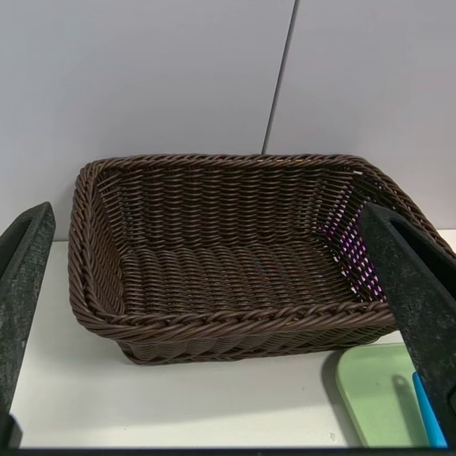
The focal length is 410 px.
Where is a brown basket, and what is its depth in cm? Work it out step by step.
Location: (222, 271)
Opposite edges: (261, 156), (261, 356)
Size in the image = 356 - 156 = 200 px
True size: about 18.9 cm
Distance = focal length * true size / size in the image = 410 * 18.9 / 200 = 38.7 cm
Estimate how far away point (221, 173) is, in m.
0.402
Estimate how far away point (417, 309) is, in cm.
9.1
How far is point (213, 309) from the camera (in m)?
0.383
